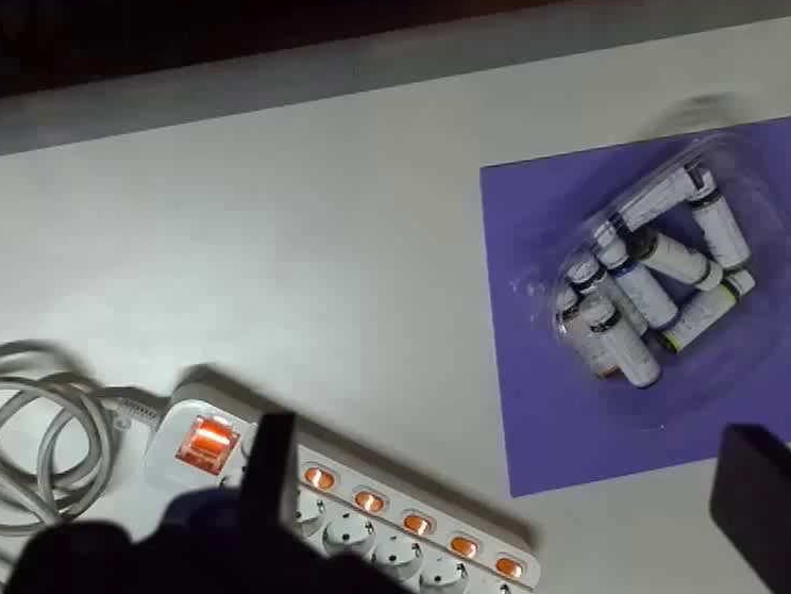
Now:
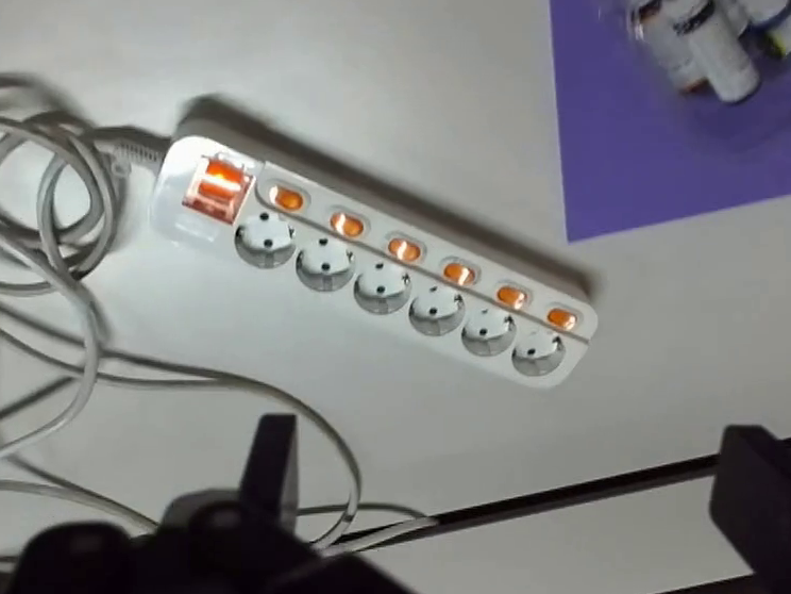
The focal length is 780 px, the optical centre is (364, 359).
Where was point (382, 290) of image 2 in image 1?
[347, 537]
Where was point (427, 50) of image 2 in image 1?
[392, 336]
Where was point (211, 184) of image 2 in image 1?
[202, 440]
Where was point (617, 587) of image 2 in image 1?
out of view
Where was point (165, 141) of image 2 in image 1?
[163, 400]
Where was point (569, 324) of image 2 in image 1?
[515, 572]
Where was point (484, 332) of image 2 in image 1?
[438, 579]
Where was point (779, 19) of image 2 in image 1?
[671, 324]
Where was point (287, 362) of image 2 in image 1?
out of view
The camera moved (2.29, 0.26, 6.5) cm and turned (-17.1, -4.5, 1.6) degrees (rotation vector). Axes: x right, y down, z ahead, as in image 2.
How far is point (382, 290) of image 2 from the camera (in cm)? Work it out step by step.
Match in image 1: (347, 537)
Lens distortion: small
With the camera's turn undone = (347, 537) rotated by (17.1, 4.5, -1.6) degrees = (410, 301)
Shift in x = 410 - 382 = 28 px
Pixels from centre = 410 - 364 = 46 px
Depth = (focal length × move right - pixels from centre × move ahead) / shift = (780 × 2.29 - 46 × 6.5) / 28 = (1786.2 - 299) / 28 = 1487.2 / 28 = 53.1 cm
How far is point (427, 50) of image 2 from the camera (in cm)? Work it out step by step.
Match in image 1: (392, 336)
Lens distortion: small
With the camera's turn undone = (392, 336) rotated by (17.1, 4.5, -1.6) degrees = (453, 91)
Shift in y = 91 - 50 = 41 px
Pixels from centre = 91 - 359 = -268 px
Depth = (focal length × move down - pixels from centre × move ahead) / shift = (780 × 0.26 - (-268) × 6.5) / 41 = (202.8 - (-1742)) / 41 = 1944.8 / 41 = 47.4 cm
